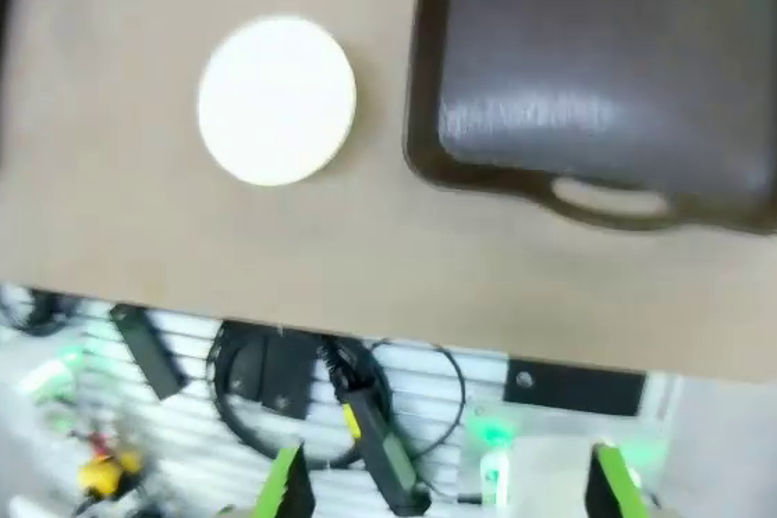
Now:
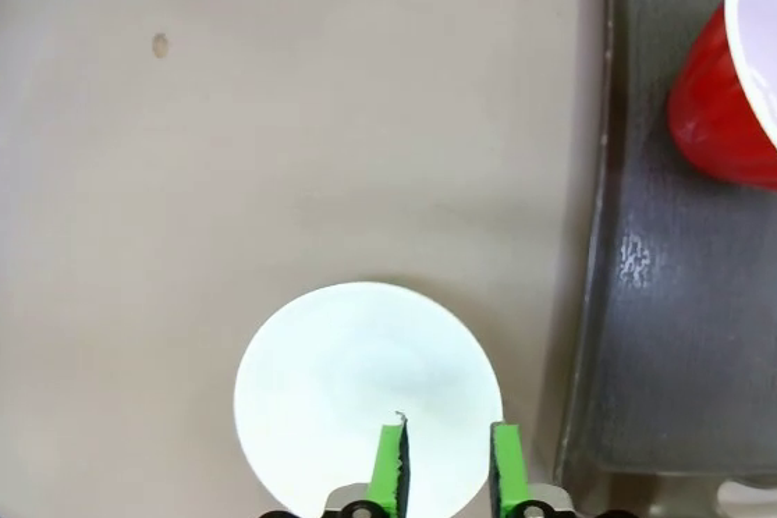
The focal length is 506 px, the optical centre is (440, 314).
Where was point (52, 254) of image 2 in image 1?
[101, 62]
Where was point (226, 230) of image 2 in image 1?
[212, 23]
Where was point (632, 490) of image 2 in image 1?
[474, 171]
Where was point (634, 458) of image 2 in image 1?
[477, 150]
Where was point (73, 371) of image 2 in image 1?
[108, 137]
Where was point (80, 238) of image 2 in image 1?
[121, 48]
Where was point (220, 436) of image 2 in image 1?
[200, 158]
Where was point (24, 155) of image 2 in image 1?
[84, 6]
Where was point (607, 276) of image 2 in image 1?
[443, 18]
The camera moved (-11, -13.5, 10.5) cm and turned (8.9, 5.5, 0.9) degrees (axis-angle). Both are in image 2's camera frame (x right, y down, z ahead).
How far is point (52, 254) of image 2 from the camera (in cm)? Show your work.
Same point in image 1: (101, 62)
Lens distortion: too large to triangulate
Depth: about 24.5 cm
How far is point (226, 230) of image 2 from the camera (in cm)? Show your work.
Same point in image 1: (212, 23)
Lens distortion: too large to triangulate
Depth: about 23.8 cm
